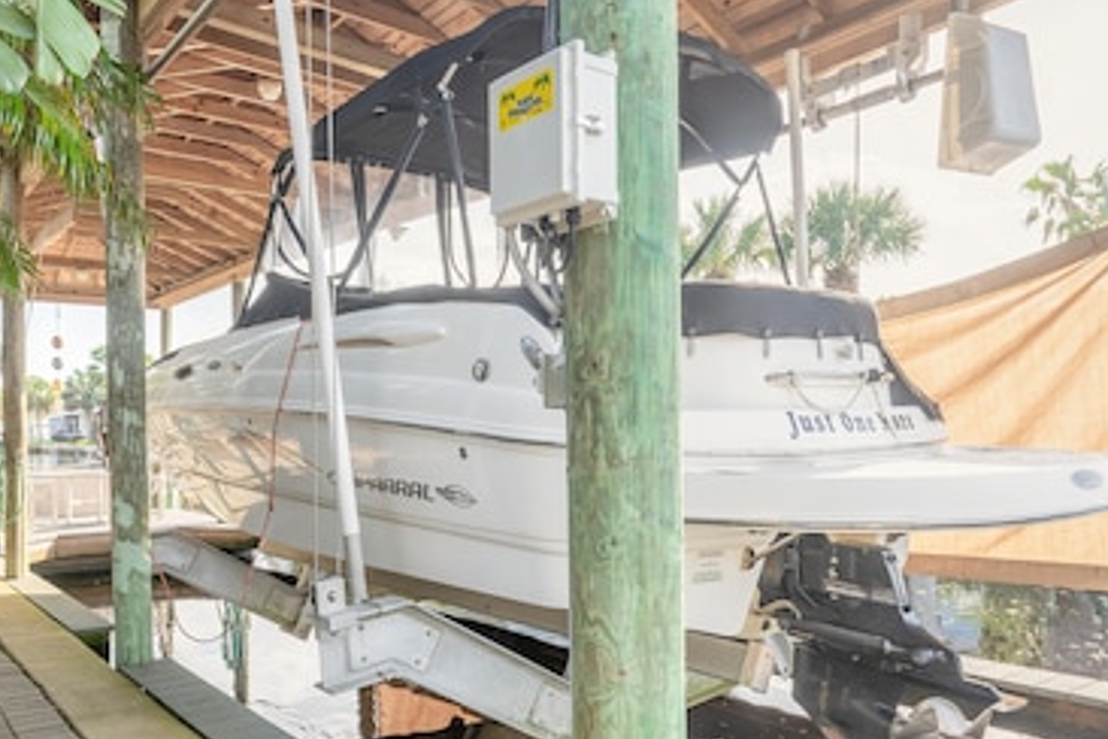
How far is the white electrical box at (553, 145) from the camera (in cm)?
162.7
